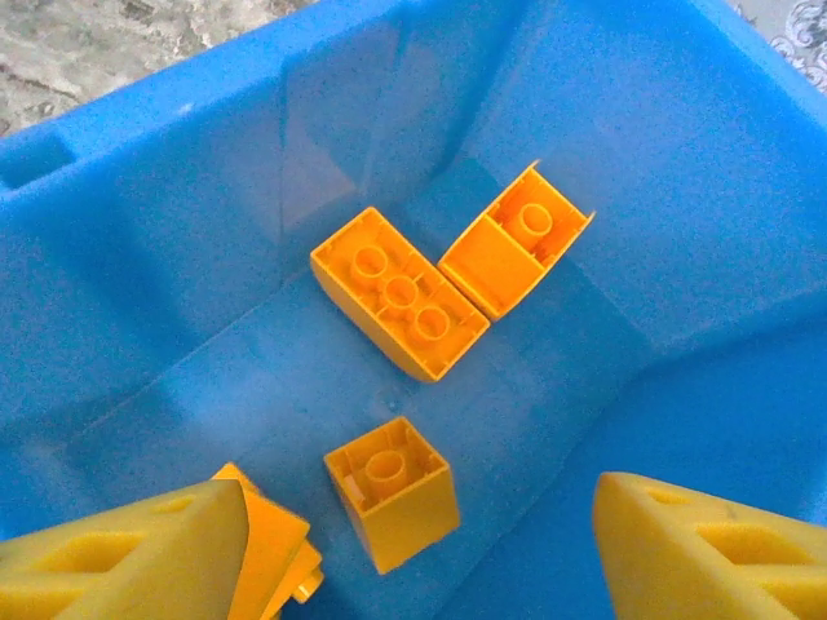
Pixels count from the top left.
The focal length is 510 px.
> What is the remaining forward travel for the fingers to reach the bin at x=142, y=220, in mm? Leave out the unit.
33
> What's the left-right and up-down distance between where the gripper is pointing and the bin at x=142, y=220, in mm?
58 left; 44 up
